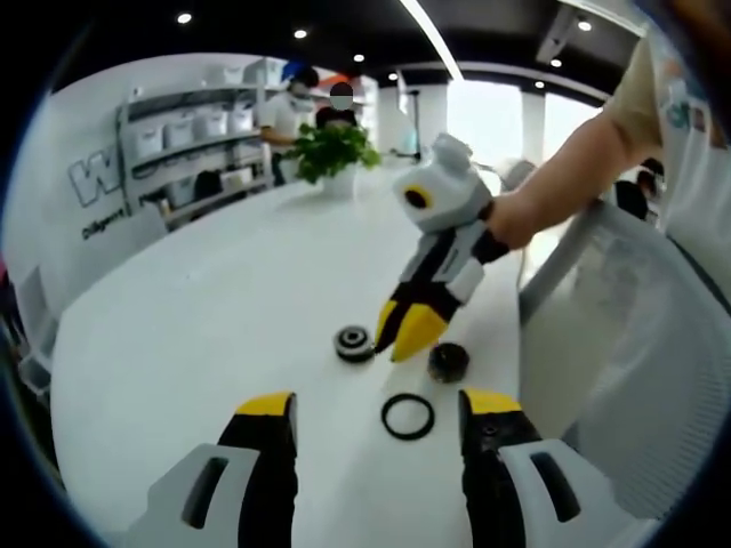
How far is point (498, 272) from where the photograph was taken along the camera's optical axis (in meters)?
0.379

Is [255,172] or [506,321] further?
[255,172]

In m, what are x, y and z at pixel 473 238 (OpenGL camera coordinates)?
(0.080, 0.035, -0.182)

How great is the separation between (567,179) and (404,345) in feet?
0.820

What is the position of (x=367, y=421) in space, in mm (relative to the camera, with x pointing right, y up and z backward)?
(-6, -121, -184)

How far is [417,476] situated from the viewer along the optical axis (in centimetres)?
13.9

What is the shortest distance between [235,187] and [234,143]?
66.9cm

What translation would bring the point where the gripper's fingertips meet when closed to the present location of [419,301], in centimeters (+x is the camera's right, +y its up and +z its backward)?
(3.2, 4.2, -7.1)

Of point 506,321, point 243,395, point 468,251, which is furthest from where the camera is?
point 506,321

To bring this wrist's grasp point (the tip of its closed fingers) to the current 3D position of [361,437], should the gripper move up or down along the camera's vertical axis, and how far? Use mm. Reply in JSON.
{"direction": "down", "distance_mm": 71}

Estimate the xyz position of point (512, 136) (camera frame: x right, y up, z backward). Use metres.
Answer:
(2.877, 3.014, -3.810)

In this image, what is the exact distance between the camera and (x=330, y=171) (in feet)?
2.585

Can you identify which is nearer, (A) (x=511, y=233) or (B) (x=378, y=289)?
(A) (x=511, y=233)

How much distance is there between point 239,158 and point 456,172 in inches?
116.55

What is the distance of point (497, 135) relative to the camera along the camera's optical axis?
12.938 feet

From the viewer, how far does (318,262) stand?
0.433 meters

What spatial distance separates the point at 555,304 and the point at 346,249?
169.8 centimetres

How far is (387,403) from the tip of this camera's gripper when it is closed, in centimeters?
9.5

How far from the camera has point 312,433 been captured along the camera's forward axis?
17.4cm

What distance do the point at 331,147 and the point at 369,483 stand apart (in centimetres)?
87.2

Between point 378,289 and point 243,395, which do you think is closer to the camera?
point 243,395

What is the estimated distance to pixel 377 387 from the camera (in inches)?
8.45

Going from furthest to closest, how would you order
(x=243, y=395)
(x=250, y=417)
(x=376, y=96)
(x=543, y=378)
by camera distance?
(x=376, y=96) → (x=543, y=378) → (x=243, y=395) → (x=250, y=417)

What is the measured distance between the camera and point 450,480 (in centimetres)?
13.2

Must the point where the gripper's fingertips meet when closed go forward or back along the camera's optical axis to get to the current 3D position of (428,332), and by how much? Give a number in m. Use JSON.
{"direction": "forward", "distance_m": 0.064}

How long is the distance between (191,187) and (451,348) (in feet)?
7.791

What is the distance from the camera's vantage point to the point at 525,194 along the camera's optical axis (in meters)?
0.211
